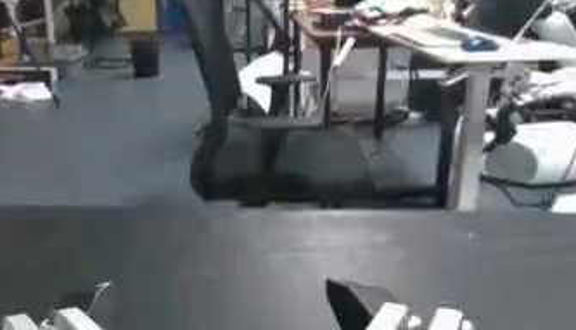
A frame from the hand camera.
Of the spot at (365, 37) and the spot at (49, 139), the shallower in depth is the spot at (365, 37).
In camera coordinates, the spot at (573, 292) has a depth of 0.5 m.
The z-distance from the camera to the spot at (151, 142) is 3.5 m.
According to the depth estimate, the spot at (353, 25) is 2.3 m from the camera.
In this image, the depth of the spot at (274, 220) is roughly 0.6 m.
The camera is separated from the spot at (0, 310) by 0.4 m.
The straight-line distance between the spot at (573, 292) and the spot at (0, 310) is 0.5 m.
